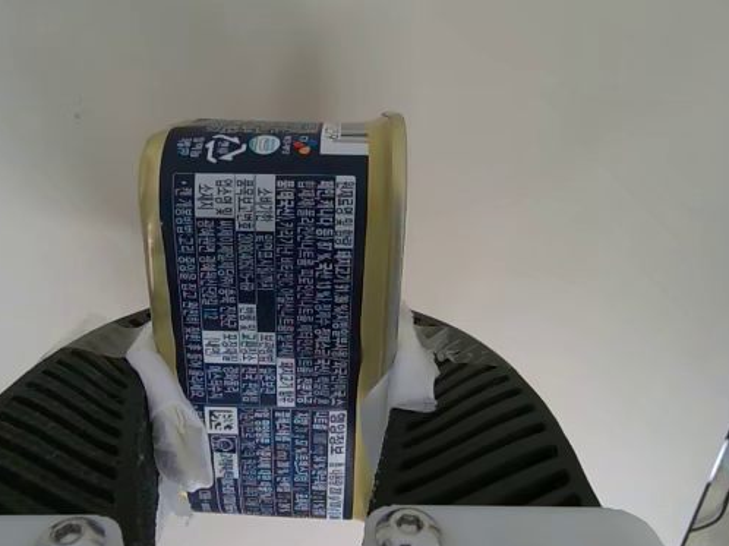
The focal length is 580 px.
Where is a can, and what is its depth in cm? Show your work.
Position in the image: (274, 221)
Endpoints: (273, 122), (273, 514)
Apparent size = 514 - 122 = 392 px
Real size ≈ 7.6 cm
Depth = focal length × real size / apparent size = 580 × 7.6 / 392 = 11.2 cm
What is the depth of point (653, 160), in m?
0.188
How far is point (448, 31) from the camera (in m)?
0.171
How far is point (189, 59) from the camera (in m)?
0.171
